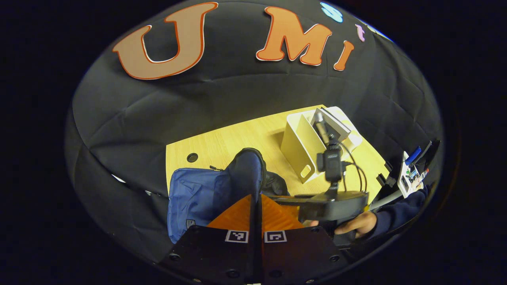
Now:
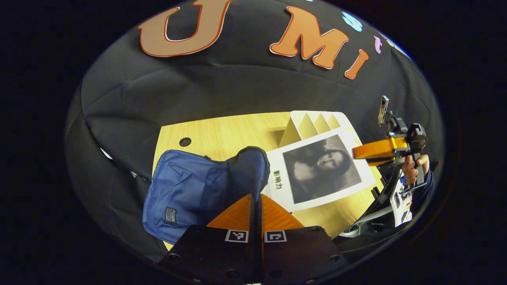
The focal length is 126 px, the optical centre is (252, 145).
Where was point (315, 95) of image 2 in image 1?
[308, 92]
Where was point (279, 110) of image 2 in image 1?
[276, 112]
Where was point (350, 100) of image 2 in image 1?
[343, 91]
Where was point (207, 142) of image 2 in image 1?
[213, 154]
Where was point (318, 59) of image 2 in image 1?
[305, 58]
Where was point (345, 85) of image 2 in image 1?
[336, 77]
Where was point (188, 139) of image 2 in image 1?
[195, 154]
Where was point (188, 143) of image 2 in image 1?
[195, 158]
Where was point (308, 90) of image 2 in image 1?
[300, 89]
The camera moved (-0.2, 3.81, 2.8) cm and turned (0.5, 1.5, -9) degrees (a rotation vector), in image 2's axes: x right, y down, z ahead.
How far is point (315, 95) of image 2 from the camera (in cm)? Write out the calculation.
Match in image 1: (308, 92)
Lens distortion: too large to triangulate
Depth ≈ 62.6 cm
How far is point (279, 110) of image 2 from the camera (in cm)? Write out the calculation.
Match in image 1: (276, 112)
Lens distortion: too large to triangulate
Depth ≈ 69.6 cm
